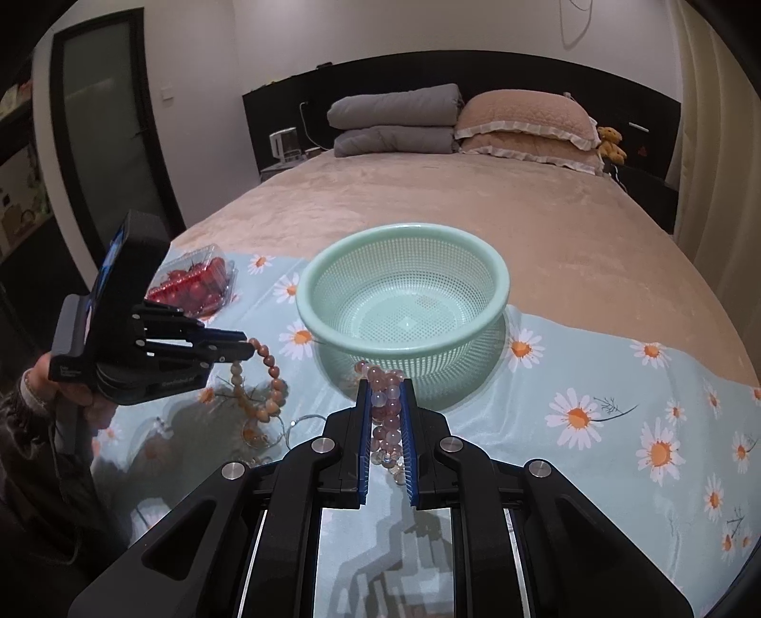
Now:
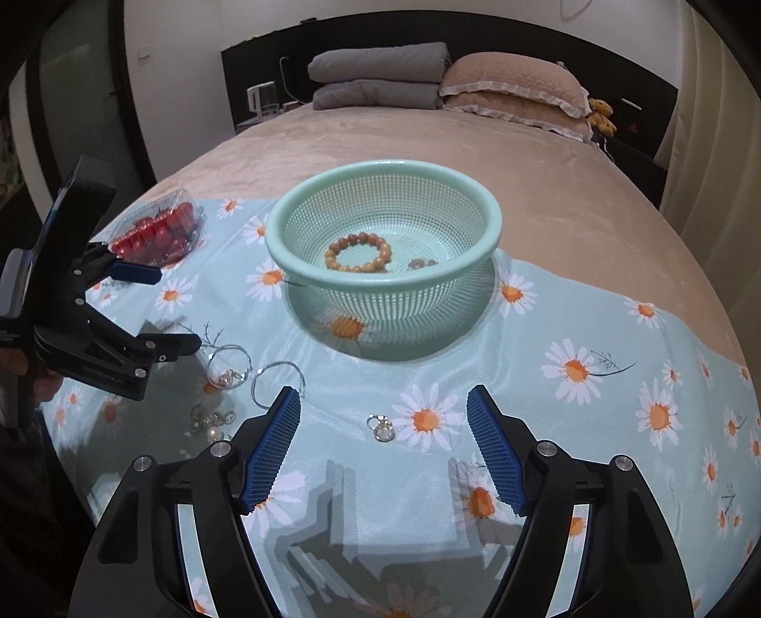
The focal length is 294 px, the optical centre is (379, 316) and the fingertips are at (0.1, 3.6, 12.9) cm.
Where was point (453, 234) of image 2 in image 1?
[467, 293]
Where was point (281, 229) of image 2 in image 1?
[310, 294]
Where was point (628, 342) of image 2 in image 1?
[632, 384]
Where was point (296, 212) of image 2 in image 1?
[323, 276]
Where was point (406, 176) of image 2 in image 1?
[423, 239]
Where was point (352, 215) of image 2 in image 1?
[375, 276]
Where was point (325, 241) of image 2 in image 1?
[350, 302]
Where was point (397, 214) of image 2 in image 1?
[417, 274]
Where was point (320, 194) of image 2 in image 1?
[345, 258]
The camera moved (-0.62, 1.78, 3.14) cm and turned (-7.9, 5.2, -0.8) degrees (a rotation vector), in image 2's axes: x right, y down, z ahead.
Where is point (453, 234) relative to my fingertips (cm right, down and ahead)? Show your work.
In image 1: (467, 293)
Lens distortion: too large to triangulate
Estimated depth ≈ 30.7 cm
Right of the camera ≈ 8.1 cm
Down from the camera ≈ -9.0 cm
From the fingertips = (right, down, depth) − fingertips = (8.1, -9.0, 30.7) − (0.1, 3.6, 12.9) = (8.0, -12.6, 17.8) cm
Between the fingers? no
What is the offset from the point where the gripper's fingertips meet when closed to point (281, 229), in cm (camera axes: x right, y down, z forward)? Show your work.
In image 1: (310, 294)
Lens distortion: too large to triangulate
Estimated depth ≈ 24.3 cm
Right of the camera ≈ -8.7 cm
Down from the camera ≈ -7.8 cm
From the fingertips = (right, down, depth) − fingertips = (-8.7, -7.8, 24.3) − (0.1, 3.6, 12.9) = (-8.8, -11.4, 11.4) cm
Between the fingers? no
